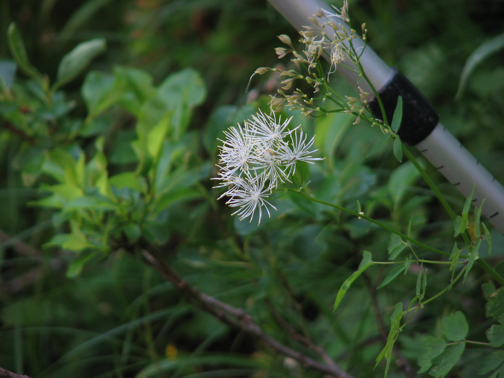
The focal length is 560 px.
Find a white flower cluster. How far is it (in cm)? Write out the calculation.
Pixel: (260, 162)
Edges: (228, 204), (291, 117)
Apparent size = √((291 - 228)² + (204 - 117)²) = 107 px
Actual size ≈ 4.5 cm
Depth = focal length · actual size / apparent size = 560 · 4.5 / 107 = 23.6 cm
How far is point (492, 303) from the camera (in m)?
0.233
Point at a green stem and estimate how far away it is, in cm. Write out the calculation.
Pixel: (373, 222)
Edges: (289, 188), (449, 255)
Apparent size = √((449 - 289)² + (255 - 188)²) = 173 px
Actual size ≈ 6.7 cm
Depth = focal length · actual size / apparent size = 560 · 6.7 / 173 = 21.7 cm
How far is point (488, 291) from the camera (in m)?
0.238
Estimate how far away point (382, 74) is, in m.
0.244
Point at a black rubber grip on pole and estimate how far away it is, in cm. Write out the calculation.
Pixel: (412, 109)
Edges: (387, 84), (427, 135)
Apparent size = √((427 - 387)² + (135 - 84)²) = 65 px
Actual size ≈ 2.8 cm
Depth = focal length · actual size / apparent size = 560 · 2.8 / 65 = 24.1 cm
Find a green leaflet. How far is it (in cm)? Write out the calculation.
Pixel: (353, 277)
Edges: (332, 310), (370, 252)
Apparent size = √((370 - 332)² + (310 - 252)²) = 69 px
Actual size ≈ 2.6 cm
Depth = focal length · actual size / apparent size = 560 · 2.6 / 69 = 21.1 cm
